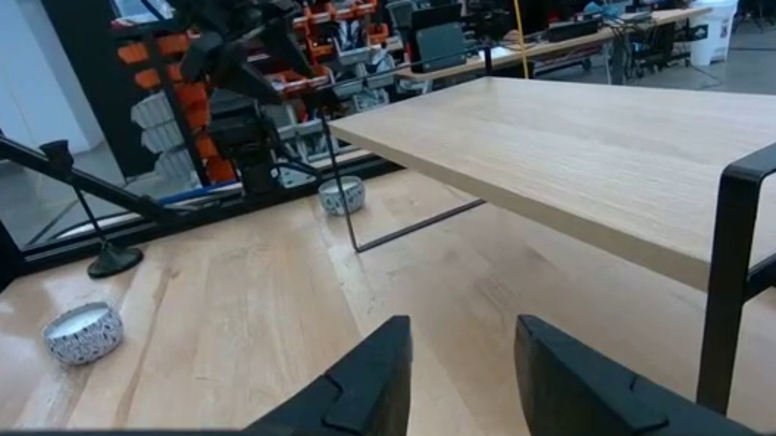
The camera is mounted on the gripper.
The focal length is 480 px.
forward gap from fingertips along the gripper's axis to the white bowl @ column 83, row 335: 27.4cm.
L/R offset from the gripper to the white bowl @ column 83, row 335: 30.8cm to the left.
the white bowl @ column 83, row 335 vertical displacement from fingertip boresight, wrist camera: 16.1cm down.
